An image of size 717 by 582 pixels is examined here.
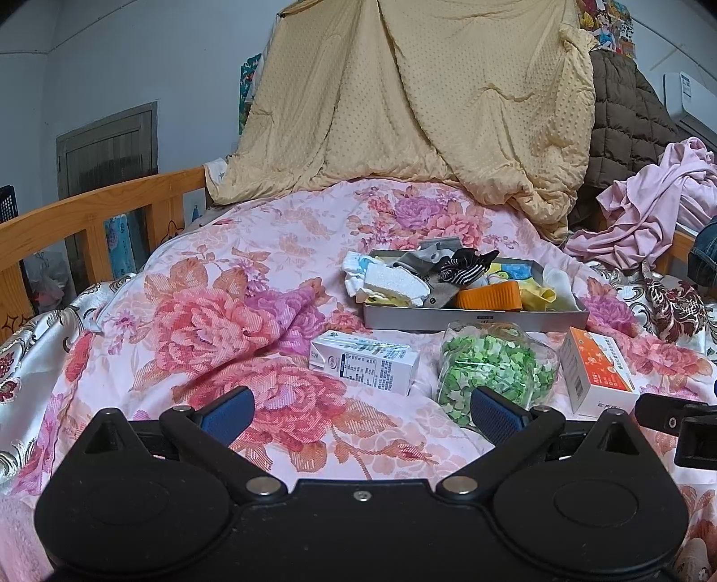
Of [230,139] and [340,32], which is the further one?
[230,139]

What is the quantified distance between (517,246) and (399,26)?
927 millimetres

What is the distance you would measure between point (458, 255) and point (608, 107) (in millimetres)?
749

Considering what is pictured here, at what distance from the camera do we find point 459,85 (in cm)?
92.9

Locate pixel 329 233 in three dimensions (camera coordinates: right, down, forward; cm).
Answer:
(-7.2, -16.4, 71.2)

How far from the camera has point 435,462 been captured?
0.790ft

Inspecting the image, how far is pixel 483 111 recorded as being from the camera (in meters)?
0.930

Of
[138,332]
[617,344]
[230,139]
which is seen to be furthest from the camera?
[230,139]

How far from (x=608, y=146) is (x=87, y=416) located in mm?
1152

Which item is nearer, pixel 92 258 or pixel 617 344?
pixel 617 344

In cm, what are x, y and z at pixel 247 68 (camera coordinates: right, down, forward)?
(-48.9, -102.2, 109.0)

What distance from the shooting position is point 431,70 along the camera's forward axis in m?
0.920

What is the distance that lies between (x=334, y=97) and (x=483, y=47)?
595 mm

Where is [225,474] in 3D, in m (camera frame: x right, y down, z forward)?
(-0.030, 0.036, 0.062)

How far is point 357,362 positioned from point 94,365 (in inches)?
10.31

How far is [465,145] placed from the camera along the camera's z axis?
2.889ft

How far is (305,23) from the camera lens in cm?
95.6

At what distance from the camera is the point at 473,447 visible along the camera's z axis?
25.6 centimetres

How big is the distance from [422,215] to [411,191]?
0.300 ft

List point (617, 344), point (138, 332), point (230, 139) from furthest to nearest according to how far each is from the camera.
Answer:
point (230, 139)
point (617, 344)
point (138, 332)

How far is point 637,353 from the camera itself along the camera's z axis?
352 millimetres

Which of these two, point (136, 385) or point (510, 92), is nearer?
point (136, 385)

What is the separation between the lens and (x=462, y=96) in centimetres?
93.4
